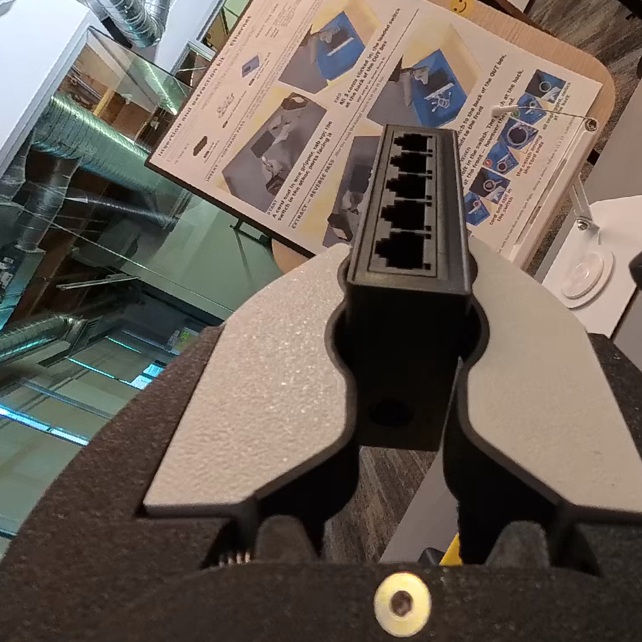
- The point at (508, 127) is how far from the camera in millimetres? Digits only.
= 414
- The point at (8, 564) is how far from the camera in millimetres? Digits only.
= 67
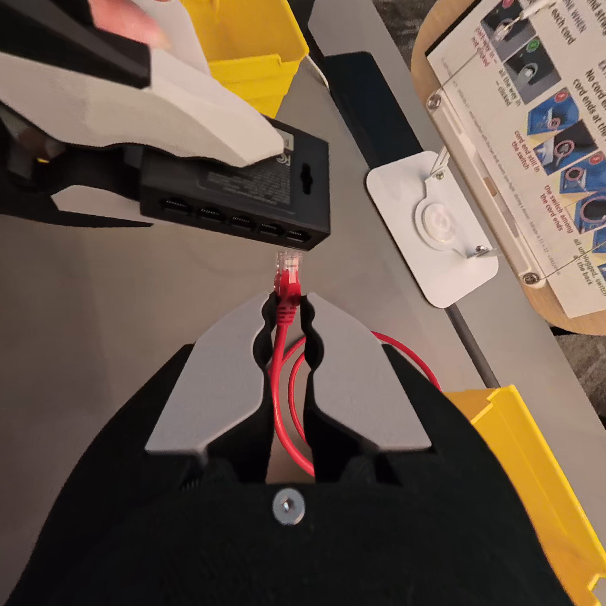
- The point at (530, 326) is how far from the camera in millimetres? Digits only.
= 461
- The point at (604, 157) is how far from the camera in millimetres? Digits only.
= 231
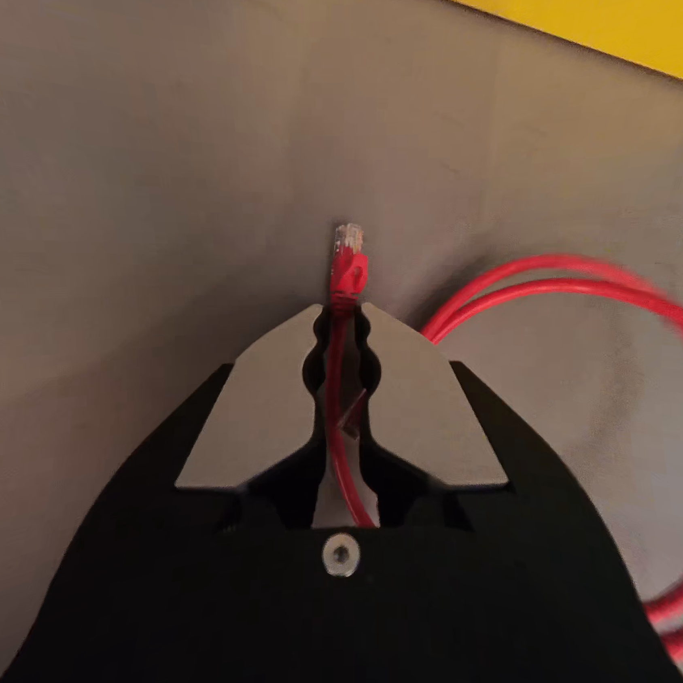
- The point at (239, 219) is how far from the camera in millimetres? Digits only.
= 142
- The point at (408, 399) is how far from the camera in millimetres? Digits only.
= 84
